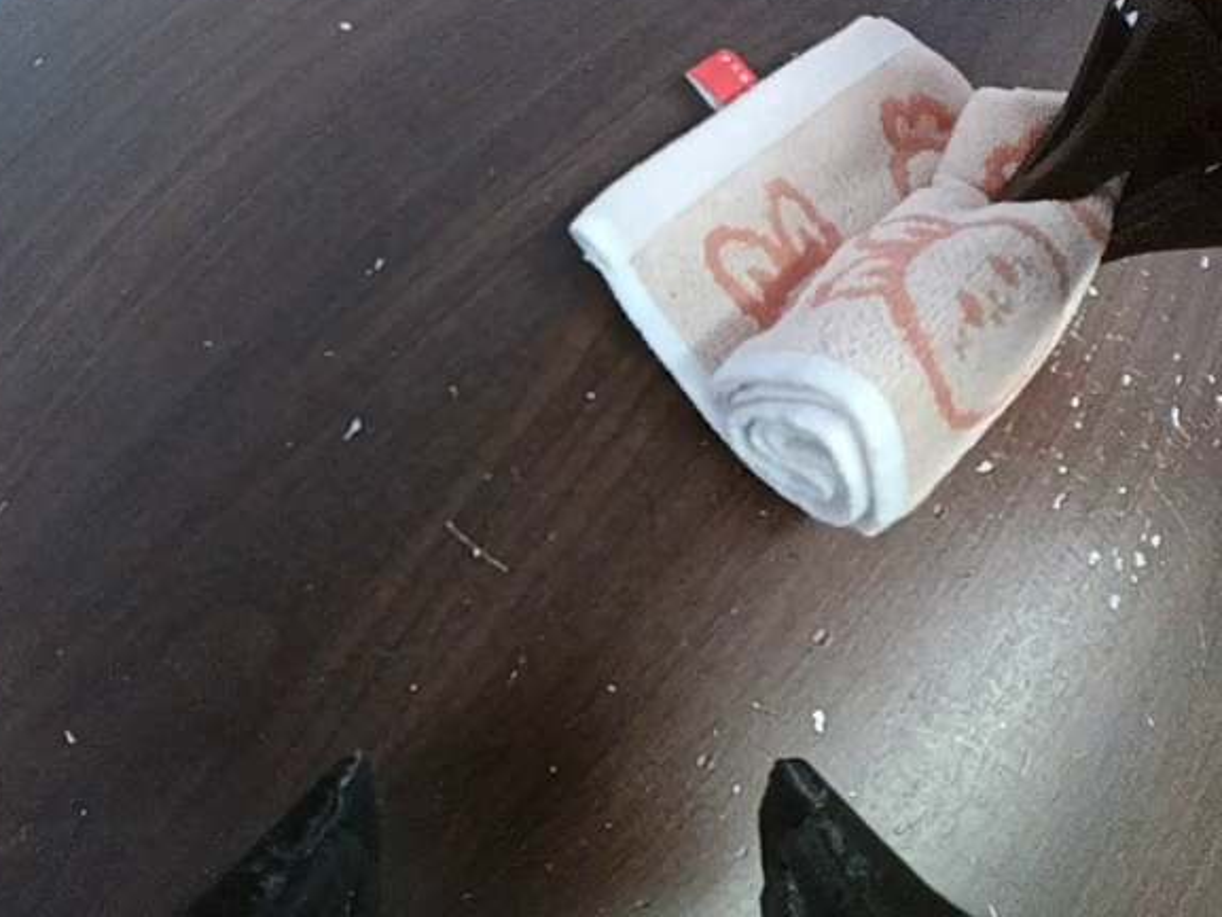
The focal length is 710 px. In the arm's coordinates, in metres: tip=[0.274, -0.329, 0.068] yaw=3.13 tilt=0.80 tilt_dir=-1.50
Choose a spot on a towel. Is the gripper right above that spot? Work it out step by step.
Towel: at (932, 314)
Spot straight below the gripper: (588, 763)
Error right in the picture: about 0.064 m
Error up in the picture: about 0.078 m
Picture right, in the arm's axes = (cos(yaw), sin(yaw)) = (cos(3.13), sin(3.13)) = (-1.000, 0.012)
Picture up, in the arm's axes = (-sin(yaw), cos(yaw)) = (-0.012, -1.000)
Move = error right * picture right + error up * picture up = 0.064 * (-1.000, 0.012) + 0.078 * (-0.012, -1.000) = (-0.065, -0.077) m
Goal = tip + move = (0.274, -0.329) + (-0.065, -0.077) = (0.209, -0.406) m
Length of the move = sqrt((-0.065)^2 + (-0.077)^2) = 0.101 m
Lined up (within 0.02 m)? 0.101 >= 0.02, so no
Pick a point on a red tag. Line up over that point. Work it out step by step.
Red tag: at (721, 79)
Spot straight below the gripper: (588, 763)
Error right in the picture: about 0.042 m
Error up in the picture: about 0.187 m
Picture right, in the arm's axes = (cos(yaw), sin(yaw)) = (cos(3.13), sin(3.13)) = (-1.000, 0.012)
Picture up, in the arm's axes = (-sin(yaw), cos(yaw)) = (-0.012, -1.000)
Move = error right * picture right + error up * picture up = 0.042 * (-1.000, 0.012) + 0.187 * (-0.012, -1.000) = (-0.044, -0.186) m
Goal = tip + move = (0.274, -0.329) + (-0.044, -0.186) = (0.230, -0.515) m
Length of the move = sqrt((-0.044)^2 + (-0.186)^2) = 0.191 m
Lined up already (within 0.02 m)? 0.191 >= 0.02, so no
